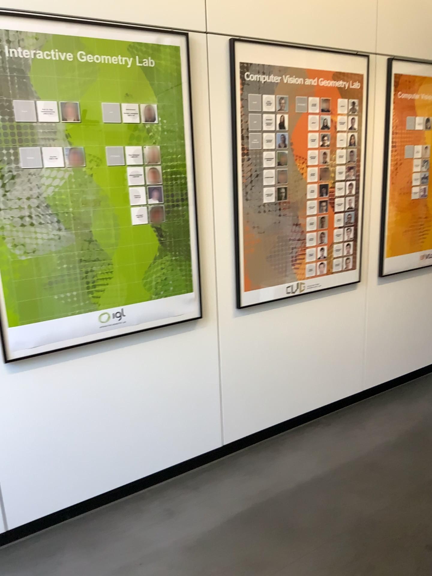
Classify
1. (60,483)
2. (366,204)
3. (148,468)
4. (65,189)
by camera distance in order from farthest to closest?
(366,204), (148,468), (60,483), (65,189)

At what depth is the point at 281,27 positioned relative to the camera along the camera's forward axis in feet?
7.77

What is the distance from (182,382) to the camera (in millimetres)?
2441

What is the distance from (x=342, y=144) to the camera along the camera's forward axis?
8.89ft

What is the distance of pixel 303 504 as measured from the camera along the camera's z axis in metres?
2.27

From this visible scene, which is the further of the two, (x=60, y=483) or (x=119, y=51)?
(x=60, y=483)

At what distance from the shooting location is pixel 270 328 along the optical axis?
270 cm

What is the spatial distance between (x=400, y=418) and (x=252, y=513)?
127cm

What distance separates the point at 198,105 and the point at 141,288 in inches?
34.4

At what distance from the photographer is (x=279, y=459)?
2617 mm

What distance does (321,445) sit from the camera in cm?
273

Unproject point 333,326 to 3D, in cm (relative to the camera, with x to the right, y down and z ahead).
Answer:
(73, 28, 299)

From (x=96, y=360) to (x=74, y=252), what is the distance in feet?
1.67

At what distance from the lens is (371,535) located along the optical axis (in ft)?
6.79

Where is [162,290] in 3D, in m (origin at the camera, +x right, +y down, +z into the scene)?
(-0.25, 0.04, 2.25)

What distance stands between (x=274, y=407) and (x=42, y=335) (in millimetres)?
1466

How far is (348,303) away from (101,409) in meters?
1.65

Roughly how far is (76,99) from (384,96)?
187 centimetres

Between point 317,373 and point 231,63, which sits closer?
point 231,63

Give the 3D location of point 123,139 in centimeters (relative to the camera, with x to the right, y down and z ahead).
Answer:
(-38, -60, 201)

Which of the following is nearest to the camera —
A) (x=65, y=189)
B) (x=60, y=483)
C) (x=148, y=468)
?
(x=65, y=189)

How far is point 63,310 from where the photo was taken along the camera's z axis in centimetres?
201
